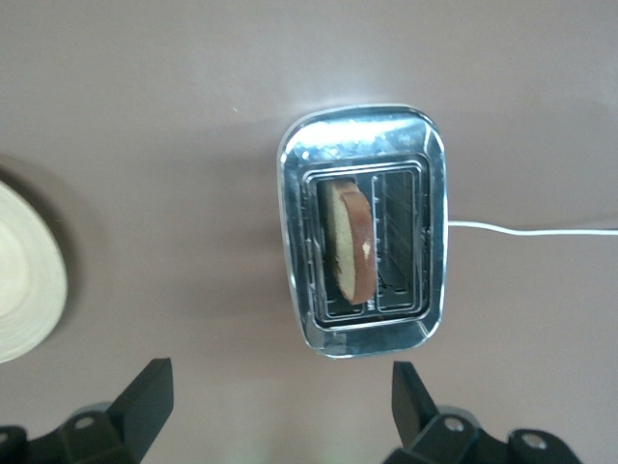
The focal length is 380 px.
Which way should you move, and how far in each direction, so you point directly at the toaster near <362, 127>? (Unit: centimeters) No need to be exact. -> 6 centimetres to the right and 13 centimetres up
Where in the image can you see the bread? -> <352, 253>
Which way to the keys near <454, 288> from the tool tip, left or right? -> not in view
